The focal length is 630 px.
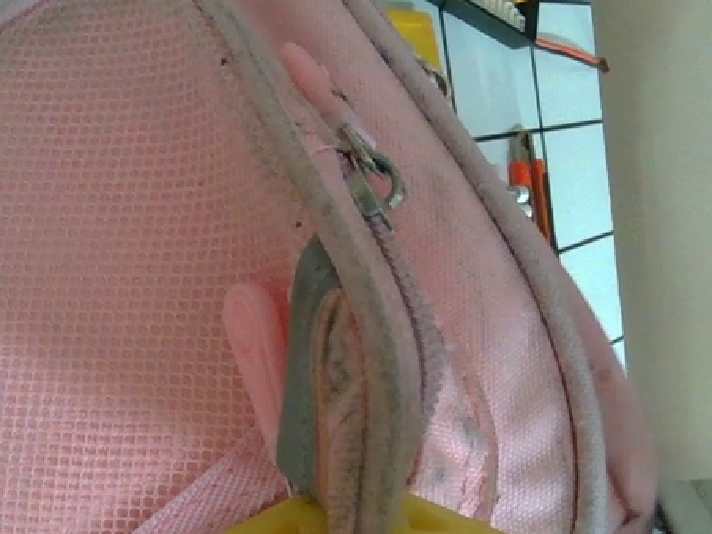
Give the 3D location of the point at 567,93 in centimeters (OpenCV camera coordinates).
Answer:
(17.6, -14.3, 53.0)

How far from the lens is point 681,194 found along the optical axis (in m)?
0.587

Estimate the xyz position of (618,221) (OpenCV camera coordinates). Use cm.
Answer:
(24.5, -4.2, 59.3)

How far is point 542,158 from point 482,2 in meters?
0.134

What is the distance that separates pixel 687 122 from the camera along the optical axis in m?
0.573

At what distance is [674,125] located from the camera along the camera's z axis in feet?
1.905

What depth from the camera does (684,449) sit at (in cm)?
62.5

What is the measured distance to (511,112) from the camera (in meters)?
0.483

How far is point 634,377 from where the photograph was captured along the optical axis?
64.5cm

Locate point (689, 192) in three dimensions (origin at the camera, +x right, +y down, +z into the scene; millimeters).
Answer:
(305, -67, 583)

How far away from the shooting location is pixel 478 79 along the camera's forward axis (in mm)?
457

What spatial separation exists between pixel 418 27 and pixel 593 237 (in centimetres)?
26.2

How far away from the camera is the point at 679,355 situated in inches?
24.12

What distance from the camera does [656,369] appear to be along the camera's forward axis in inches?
24.77

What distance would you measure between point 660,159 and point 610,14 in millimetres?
142
